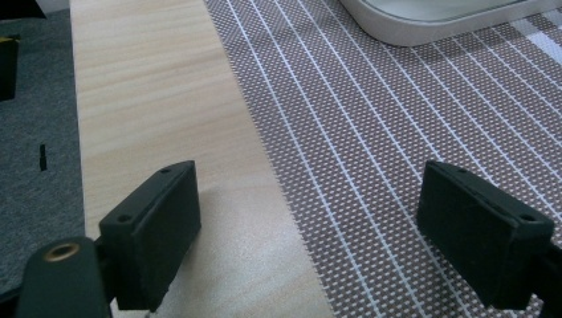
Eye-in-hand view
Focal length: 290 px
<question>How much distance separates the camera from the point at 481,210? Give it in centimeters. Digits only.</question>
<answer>6.6</answer>
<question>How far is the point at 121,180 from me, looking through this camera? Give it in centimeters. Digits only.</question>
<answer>10.9</answer>
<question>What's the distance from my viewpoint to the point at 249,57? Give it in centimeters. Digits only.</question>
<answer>14.2</answer>
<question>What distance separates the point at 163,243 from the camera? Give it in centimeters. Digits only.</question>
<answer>6.9</answer>
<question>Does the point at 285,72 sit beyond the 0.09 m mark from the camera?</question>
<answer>yes</answer>
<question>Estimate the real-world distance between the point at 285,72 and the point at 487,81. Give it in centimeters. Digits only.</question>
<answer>9.6</answer>
